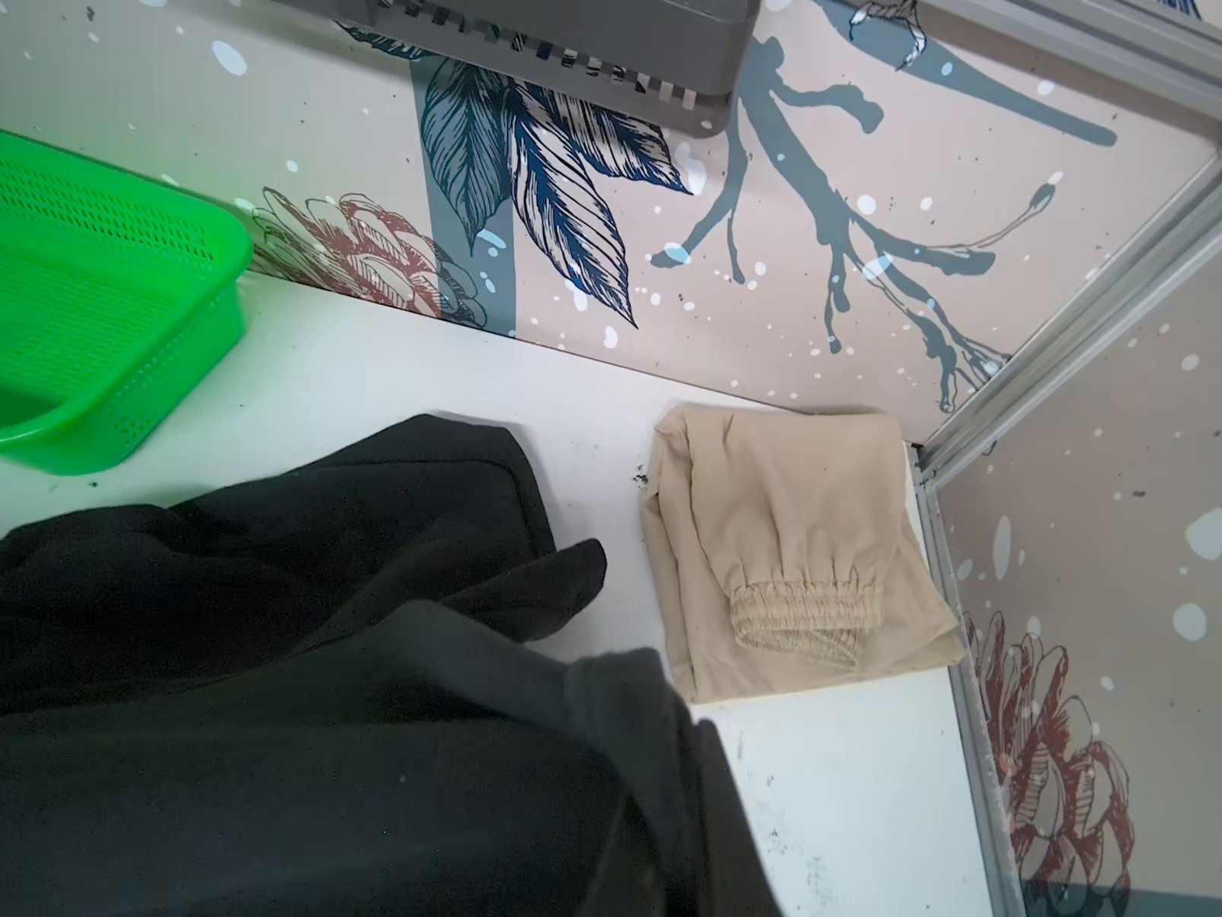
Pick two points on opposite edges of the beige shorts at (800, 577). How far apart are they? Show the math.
Physical size: about 26.8 cm
Edge pixels: (772, 412), (820, 687)
Apparent size = sqrt((820 - 772)^2 + (687 - 412)^2) = 279 px
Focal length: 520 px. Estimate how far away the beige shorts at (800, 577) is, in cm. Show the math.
Depth = focal length * physical size / apparent size = 520 * 26.8 / 279 = 49.9 cm
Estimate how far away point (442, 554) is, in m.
0.39
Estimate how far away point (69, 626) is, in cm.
31.4
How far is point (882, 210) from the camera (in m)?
0.47
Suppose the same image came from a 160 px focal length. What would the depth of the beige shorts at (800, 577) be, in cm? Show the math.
Depth = focal length * physical size / apparent size = 160 * 26.8 / 279 = 15.4 cm
